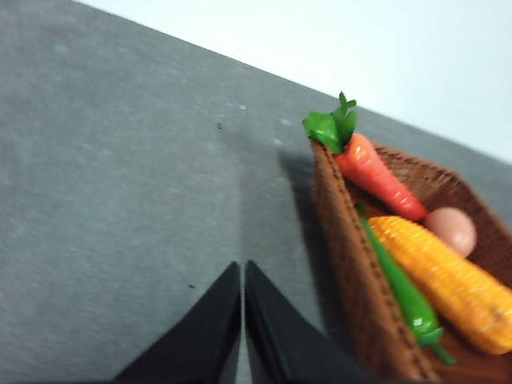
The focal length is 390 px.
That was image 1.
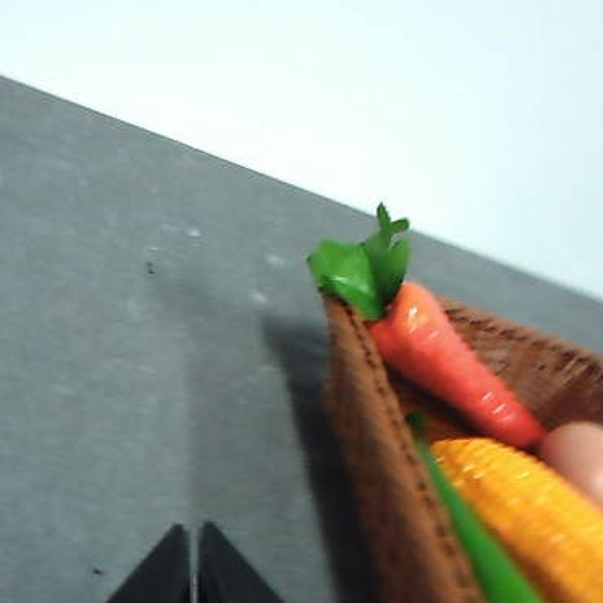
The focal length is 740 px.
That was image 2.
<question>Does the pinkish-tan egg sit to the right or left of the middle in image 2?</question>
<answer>right</answer>
